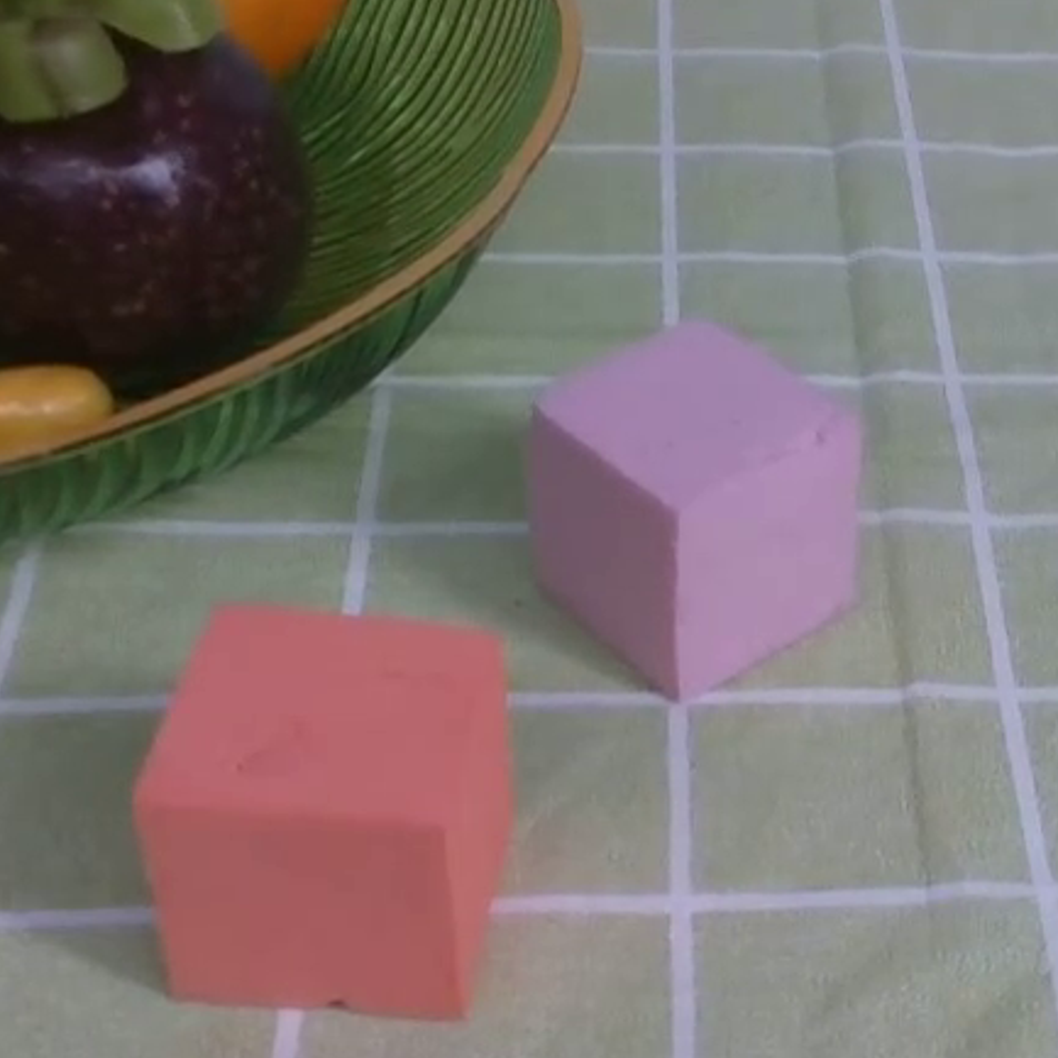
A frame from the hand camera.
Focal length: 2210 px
Prompt: Can you tell me which is farther away, the coral cube at (323, 807) or the plate? Answer in a sentence.
Response: Checking the coral cube at (323, 807) against the plate, the farther from the camera turns out to be the plate.

Prompt: Hey, how wide's the pink cube at (695, 502)? Answer in a sentence.
Response: The width across the pink cube at (695, 502) works out to 5.5 centimetres.

Prompt: Work out how far the pink cube at (695, 502) is from the plate at (419, 142). Answer in a sentence.
Response: A string stretched from the pink cube at (695, 502) to the plate would measure 15.5 centimetres.

Prompt: Give me the range from the camera to the pink cube at (695, 502). Answer in a sentence.
Response: From the lens, the pink cube at (695, 502) is about 30.2 centimetres away.

